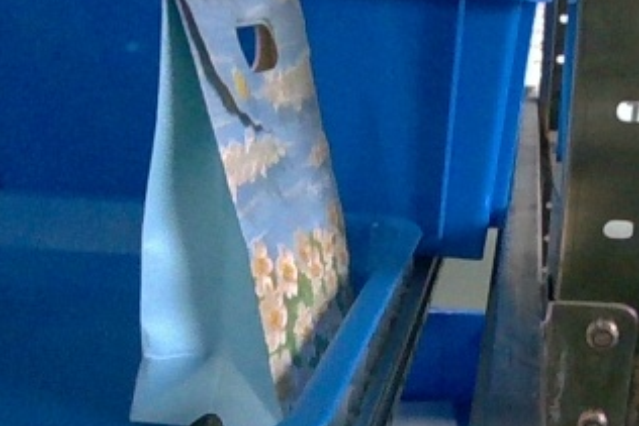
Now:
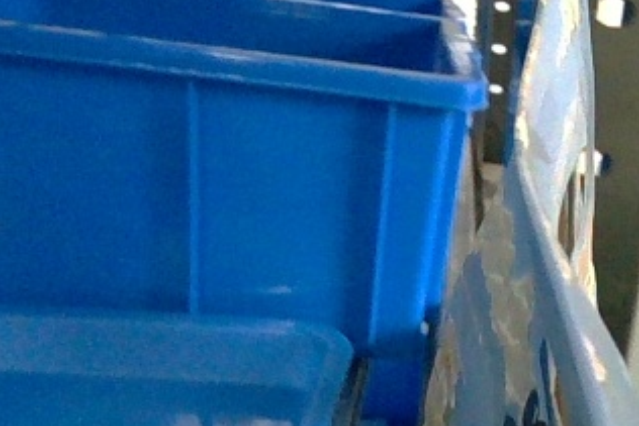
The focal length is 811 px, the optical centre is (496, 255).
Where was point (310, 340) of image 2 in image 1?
[381, 227]
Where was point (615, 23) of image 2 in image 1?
out of view
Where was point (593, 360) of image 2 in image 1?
moved
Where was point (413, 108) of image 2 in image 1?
out of view
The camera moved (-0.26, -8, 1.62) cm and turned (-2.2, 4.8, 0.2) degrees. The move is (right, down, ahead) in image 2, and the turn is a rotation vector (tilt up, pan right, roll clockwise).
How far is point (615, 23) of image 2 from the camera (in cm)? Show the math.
Same point in image 1: out of view, so can't triangulate
Depth by eye ≈ 24.4 cm
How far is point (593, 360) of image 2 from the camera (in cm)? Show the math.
Same point in image 1: it moved, so can't triangulate
Depth by eye ≈ 8.7 cm
